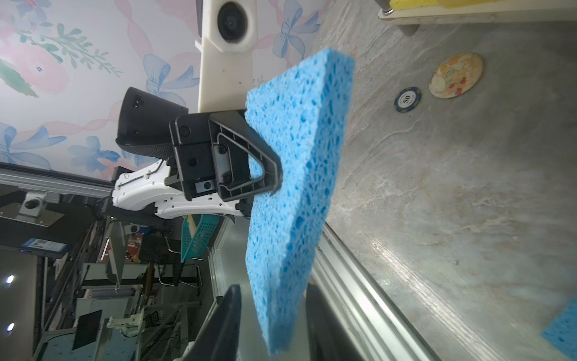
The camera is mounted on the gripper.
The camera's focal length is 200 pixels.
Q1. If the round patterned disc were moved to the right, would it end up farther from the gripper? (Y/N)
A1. Y

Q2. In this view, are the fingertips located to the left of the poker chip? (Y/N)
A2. Y

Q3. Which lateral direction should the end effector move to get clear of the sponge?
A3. left

